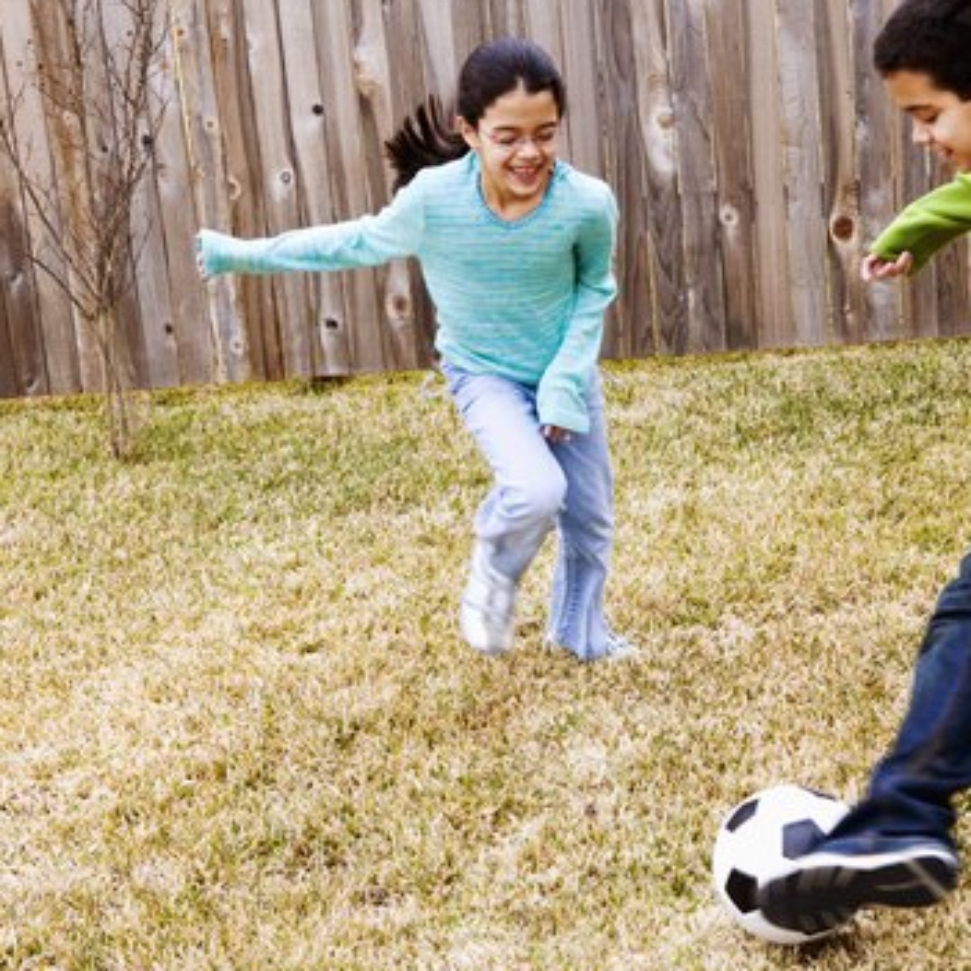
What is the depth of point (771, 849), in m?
2.363
